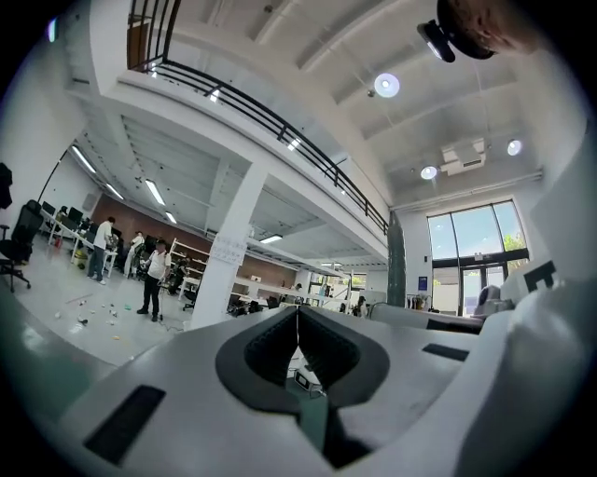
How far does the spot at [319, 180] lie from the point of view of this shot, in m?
1.88 meters
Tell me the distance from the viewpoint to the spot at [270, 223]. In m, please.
3.52 meters
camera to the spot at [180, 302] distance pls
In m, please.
3.32 meters
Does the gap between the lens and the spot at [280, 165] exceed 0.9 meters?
yes
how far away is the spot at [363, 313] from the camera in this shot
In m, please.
3.77 meters
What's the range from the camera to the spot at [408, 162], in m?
3.78 meters
